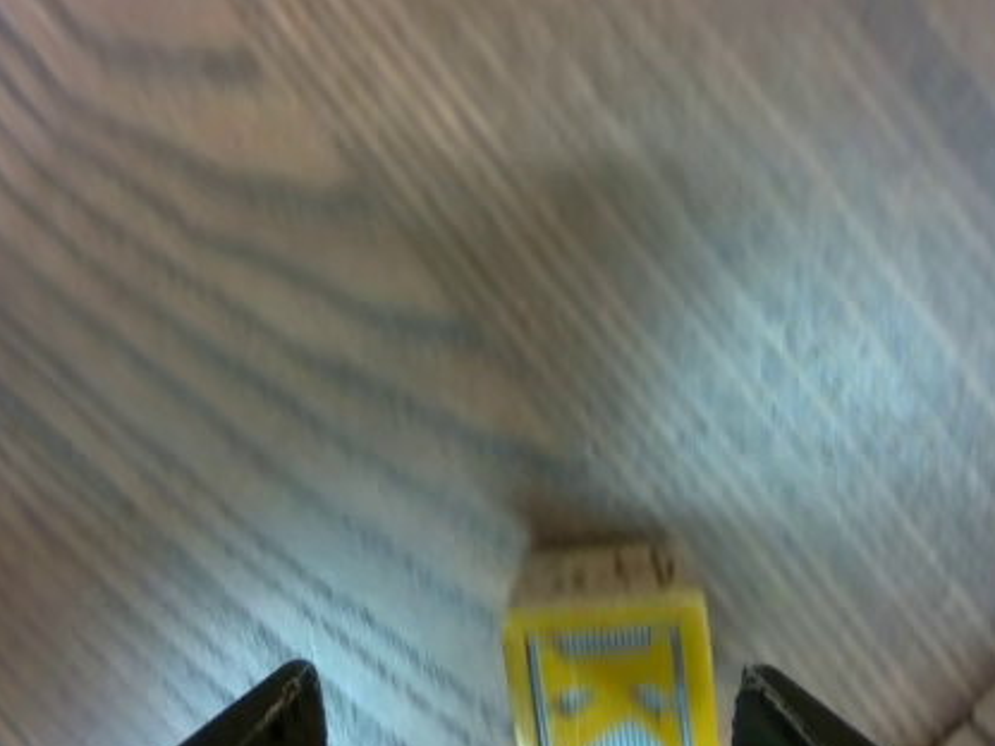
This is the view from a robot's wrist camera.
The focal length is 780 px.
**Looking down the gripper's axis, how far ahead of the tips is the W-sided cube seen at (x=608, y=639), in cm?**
1.9

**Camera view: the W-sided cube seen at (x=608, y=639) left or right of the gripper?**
right

